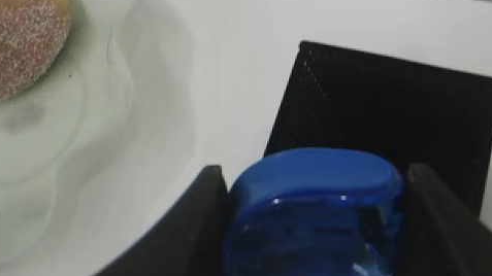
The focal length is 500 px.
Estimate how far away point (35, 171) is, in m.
0.313
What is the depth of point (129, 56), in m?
0.337
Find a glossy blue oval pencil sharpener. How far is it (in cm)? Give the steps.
Position in the image: (310, 243)
Endpoints: (231, 222), (397, 243)
Apparent span = √((397 - 231)² + (243 - 222)²) = 167 px
Real span ≈ 3.3 cm
Distance from the camera = focal length · real span / apparent span = 500 · 3.3 / 167 = 9.9 cm
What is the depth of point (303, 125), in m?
0.185
